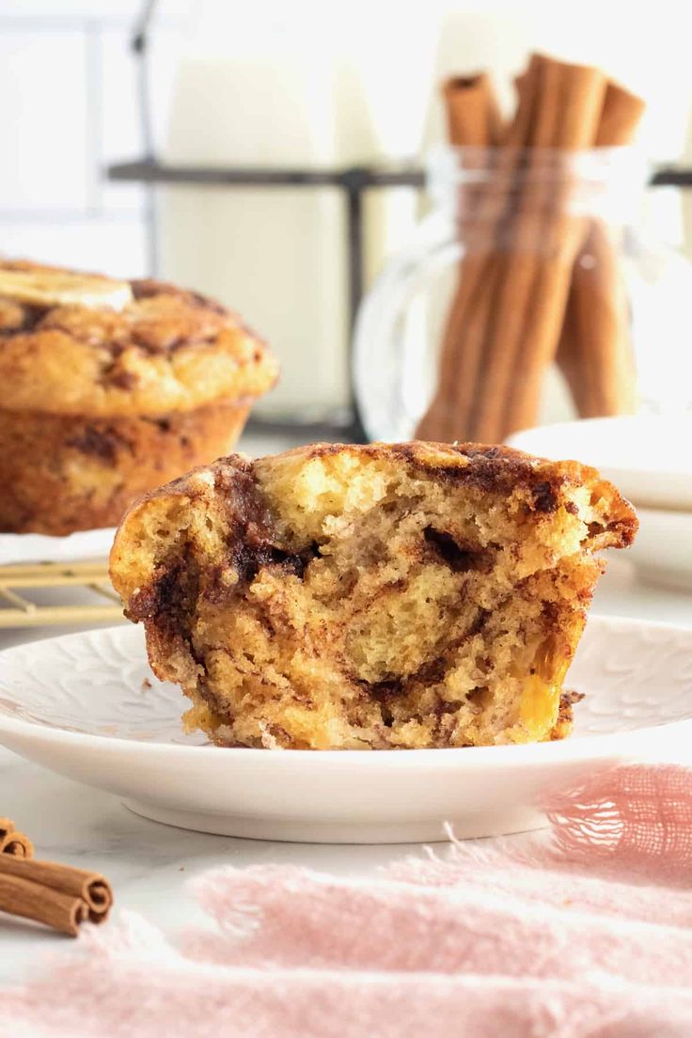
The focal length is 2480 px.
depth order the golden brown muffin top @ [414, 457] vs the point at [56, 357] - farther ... point at [56, 357]
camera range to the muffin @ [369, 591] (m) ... 0.380
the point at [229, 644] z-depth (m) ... 0.375
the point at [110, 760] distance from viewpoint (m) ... 0.343
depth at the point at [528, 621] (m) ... 0.379
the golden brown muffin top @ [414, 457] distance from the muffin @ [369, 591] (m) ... 0.022
